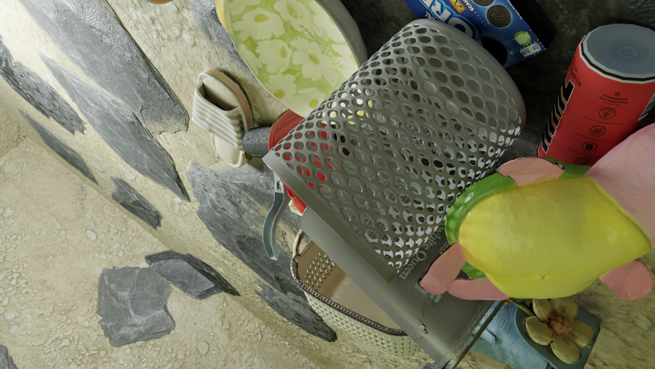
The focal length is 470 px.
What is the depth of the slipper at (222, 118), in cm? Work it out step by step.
Edge pixels: (195, 89), (248, 160)
Physical size across the view ≈ 16.2 cm
Apparent size = √((248 − 195)² + (160 − 89)²) = 89 px
Depth = focal length × physical size / apparent size = 470 × 16.2 / 89 = 85.6 cm
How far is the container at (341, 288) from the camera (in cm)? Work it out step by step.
Edge pixels: (294, 239), (411, 355)
Physical size across the view ≈ 26.0 cm
Apparent size = √((411 − 294)² + (355 − 239)²) = 165 px
Depth = focal length × physical size / apparent size = 470 × 26.0 / 165 = 74.1 cm
